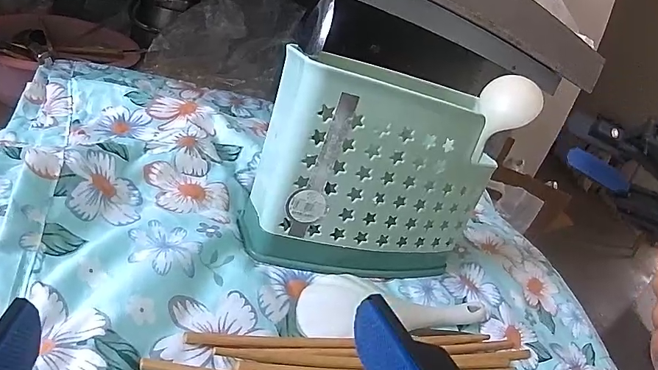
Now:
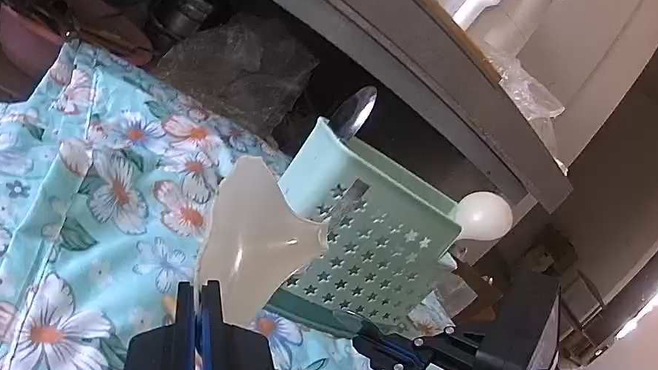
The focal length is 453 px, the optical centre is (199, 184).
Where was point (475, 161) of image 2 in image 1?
[494, 58]
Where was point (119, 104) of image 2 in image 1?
[99, 104]
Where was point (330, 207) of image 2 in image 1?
[324, 133]
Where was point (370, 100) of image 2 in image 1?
[329, 7]
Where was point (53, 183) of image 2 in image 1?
[23, 193]
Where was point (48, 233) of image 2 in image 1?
[27, 244]
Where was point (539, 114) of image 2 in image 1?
out of view
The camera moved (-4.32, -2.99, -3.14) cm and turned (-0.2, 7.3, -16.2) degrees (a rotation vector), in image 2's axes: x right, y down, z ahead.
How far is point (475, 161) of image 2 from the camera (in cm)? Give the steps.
In image 1: (494, 58)
Lens distortion: too large to triangulate
Estimated depth: about 63.3 cm
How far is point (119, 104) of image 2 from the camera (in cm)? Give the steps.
In image 1: (99, 104)
Lens distortion: small
With the camera's turn undone = (99, 104) rotated by (0.2, -7.3, 16.2) degrees = (65, 66)
Disparity in x = 65 - 119 = -54 px
Pixels from centre = 65 - 199 = -134 px
Depth = (focal length * move right - pixels from centre * move ahead) / disparity = (453 * (-4.32) - (-134) * (-3.14)) / (-54) = (-1956.96 - 420.76) / (-54) = -2377.72 / (-54) = 44.0 cm
